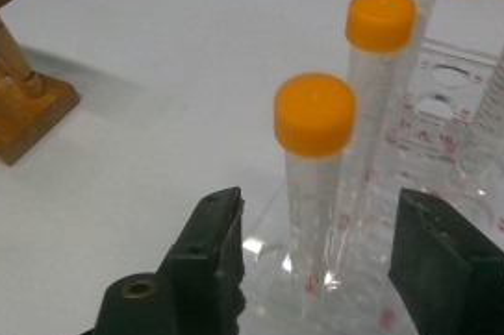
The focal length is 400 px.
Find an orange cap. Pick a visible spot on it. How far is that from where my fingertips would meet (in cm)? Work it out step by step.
Where the fingertips would meet: pixel (311, 223), depth ≈ 11.2 cm
Orange cap: pixel (314, 99), depth ≈ 9.9 cm
Ahead = object depth - fingertip depth = 9.9 - 11.2 = -1.3 cm
Right of the fingertips ≈ 0.0 cm
Down from the fingertips ≈ -3.1 cm
Total distance = √(ahead² + right² + down²) = √((-1.3)² + 0.0² + (-3.1)²) = 3.4 cm
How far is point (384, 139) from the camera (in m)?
0.160
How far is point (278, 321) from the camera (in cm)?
18.9
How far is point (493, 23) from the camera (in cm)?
32.2
